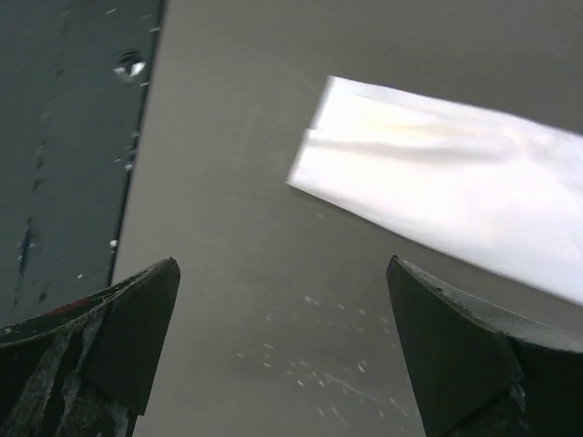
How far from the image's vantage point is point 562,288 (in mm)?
222

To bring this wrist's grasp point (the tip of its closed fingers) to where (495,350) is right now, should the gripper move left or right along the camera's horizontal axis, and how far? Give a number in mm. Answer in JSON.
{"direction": "right", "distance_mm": 46}

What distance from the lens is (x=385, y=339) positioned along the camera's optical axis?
0.231 m

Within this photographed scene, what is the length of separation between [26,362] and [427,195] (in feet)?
0.712

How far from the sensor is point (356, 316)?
232 millimetres

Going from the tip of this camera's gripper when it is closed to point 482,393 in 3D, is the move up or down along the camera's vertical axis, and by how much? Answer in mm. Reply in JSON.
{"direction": "down", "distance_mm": 18}

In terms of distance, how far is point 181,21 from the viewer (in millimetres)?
237

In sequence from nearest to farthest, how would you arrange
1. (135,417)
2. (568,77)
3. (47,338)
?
(47,338) → (135,417) → (568,77)

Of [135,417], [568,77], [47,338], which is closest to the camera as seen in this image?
[47,338]

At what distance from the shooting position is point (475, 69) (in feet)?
0.738

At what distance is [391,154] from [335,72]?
64 millimetres

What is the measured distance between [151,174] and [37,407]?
193 millimetres

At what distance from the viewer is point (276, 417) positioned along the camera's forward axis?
23.7 centimetres

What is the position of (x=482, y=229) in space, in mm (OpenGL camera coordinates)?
(122, -5, -226)

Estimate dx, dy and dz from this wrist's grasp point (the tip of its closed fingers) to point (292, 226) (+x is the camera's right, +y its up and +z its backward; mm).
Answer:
(5, 17, -85)

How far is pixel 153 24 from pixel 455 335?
0.256m

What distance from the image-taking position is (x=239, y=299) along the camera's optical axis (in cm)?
23.7

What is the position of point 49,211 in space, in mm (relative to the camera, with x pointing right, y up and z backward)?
(-165, 7, -241)

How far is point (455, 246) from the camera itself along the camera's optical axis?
227mm

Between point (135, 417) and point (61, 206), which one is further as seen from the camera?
point (61, 206)

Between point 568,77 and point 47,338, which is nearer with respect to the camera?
point 47,338

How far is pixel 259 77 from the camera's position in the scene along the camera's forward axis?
0.769ft

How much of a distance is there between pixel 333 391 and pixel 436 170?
159mm

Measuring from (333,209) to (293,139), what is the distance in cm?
5.3

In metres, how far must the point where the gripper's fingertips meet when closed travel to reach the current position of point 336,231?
0.091

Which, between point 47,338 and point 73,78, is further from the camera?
point 73,78

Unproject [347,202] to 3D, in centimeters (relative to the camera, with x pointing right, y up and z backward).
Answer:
(3.6, 1.2, -23.0)
